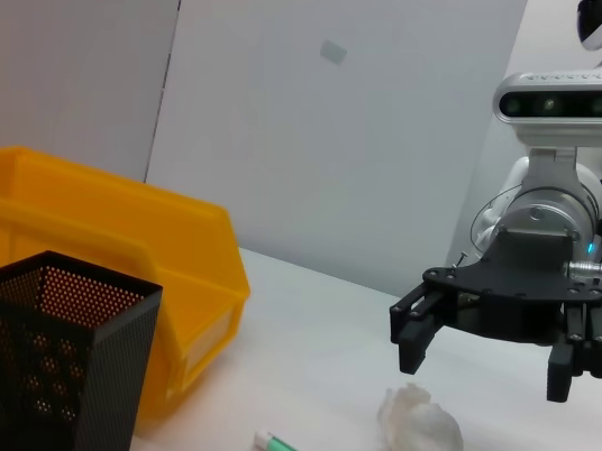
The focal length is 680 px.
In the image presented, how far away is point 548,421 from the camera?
0.587 m

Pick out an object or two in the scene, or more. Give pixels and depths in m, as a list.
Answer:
- trash can (107, 238): 0.401 m
- pen holder (39, 373): 0.316 m

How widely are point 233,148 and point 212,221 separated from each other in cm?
35.0

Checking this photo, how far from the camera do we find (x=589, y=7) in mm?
1935

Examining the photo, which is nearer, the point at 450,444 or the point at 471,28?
the point at 450,444

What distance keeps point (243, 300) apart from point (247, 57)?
40.4 centimetres

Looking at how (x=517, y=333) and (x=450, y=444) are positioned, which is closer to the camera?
(x=517, y=333)

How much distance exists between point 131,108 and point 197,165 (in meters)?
0.113

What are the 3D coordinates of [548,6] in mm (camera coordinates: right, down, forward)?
(840, -746, 2322)

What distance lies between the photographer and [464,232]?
8.265 feet

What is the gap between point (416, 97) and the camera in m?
0.815

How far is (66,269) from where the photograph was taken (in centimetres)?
38.3

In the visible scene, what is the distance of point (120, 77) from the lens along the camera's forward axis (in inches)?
29.56

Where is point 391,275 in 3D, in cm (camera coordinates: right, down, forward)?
(11.4, 6.3, 86.2)

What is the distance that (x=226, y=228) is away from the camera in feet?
1.721

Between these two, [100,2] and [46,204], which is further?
[100,2]

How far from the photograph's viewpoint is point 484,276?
0.400m

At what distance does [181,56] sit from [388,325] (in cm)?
41.4
